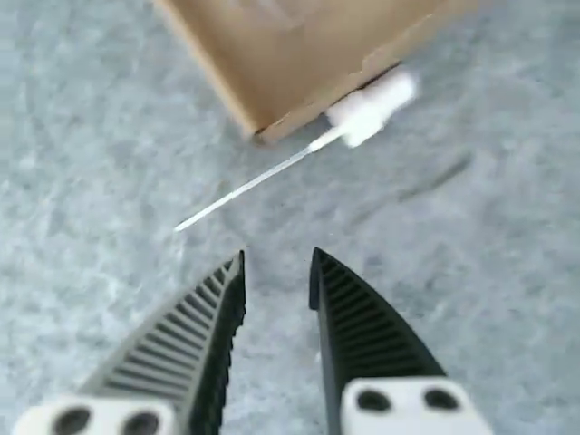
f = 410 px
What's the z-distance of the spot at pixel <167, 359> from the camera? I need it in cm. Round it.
Estimated at 9 centimeters.

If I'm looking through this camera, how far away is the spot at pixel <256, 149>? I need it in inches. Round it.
Looks like 8 inches.

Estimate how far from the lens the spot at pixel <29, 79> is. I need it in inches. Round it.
About 8 inches from the camera.

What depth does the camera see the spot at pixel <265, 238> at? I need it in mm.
The camera is 207 millimeters from the spot at pixel <265, 238>.

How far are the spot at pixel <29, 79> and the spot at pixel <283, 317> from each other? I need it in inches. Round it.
7 inches

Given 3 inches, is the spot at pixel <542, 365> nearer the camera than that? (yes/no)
No.

